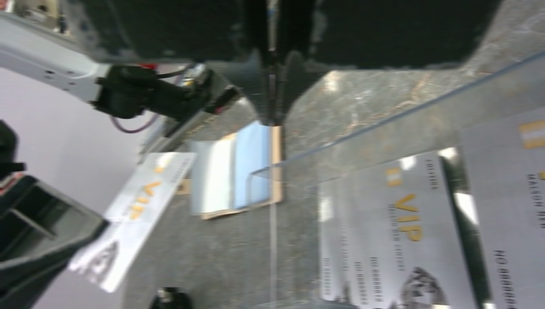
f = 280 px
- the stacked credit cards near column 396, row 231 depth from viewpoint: 16.6 cm
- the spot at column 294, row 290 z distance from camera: 23.2 cm
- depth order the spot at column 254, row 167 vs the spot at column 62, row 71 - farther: The spot at column 62, row 71
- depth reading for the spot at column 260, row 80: 8.6 cm
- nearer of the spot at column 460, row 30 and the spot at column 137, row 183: The spot at column 460, row 30
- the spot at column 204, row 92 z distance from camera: 47.2 cm
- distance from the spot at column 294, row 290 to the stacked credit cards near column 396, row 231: 10.9 cm
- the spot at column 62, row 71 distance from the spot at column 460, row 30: 50.5 cm
